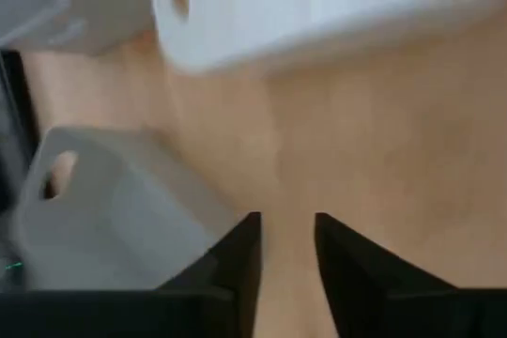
Give the horizontal offset in the image from the fingertips to the white basket at (135, 220).
Options: 0.15 m to the right | 0.15 m to the left
0.15 m to the left
How far forward along the gripper's pointing direction does the white basket at (135, 220) sit relative to the gripper's fingertips?
Options: 0.38 m | 0.19 m | 0.10 m | 0.05 m
0.19 m
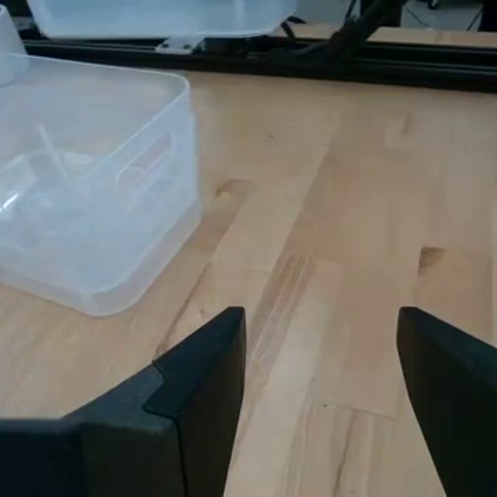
Give the horizontal offset in the image from the fingertips to the white basket at (32, 173).
Options: 0.23 m to the right | 0.23 m to the left
0.23 m to the left
How far forward along the gripper's pointing direction does the white basket at (32, 173) sit relative to the gripper's fingertips?
Options: 0.19 m | 0.30 m
0.30 m
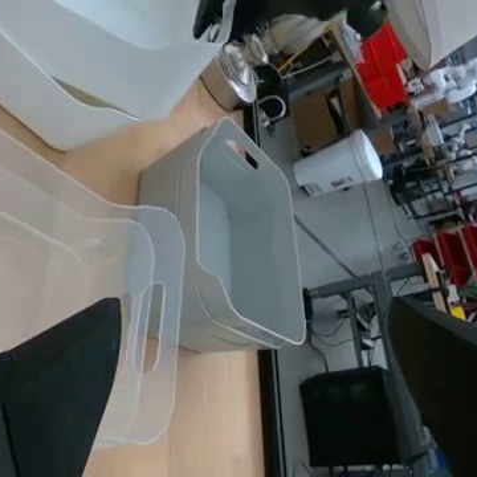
How far forward along the gripper's pointing direction does the white basket at (225, 191) sit relative to the gripper's fingertips?
Options: 0.26 m | 0.39 m | 0.59 m | 0.88 m
0.39 m
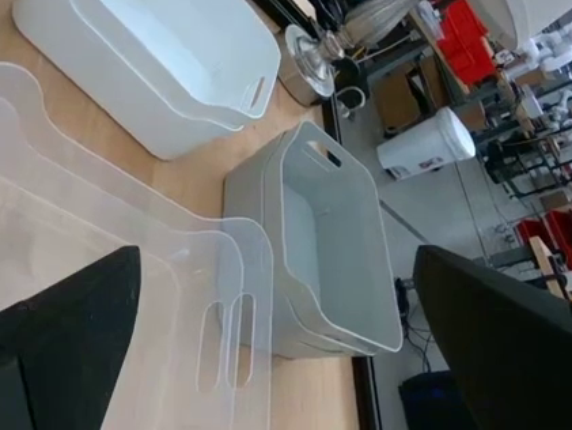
How far forward along the gripper's pointing direction does the white basket at (302, 187) sit relative to the gripper's fingertips?
Options: 0.16 m | 0.24 m | 0.57 m | 0.37 m
0.37 m
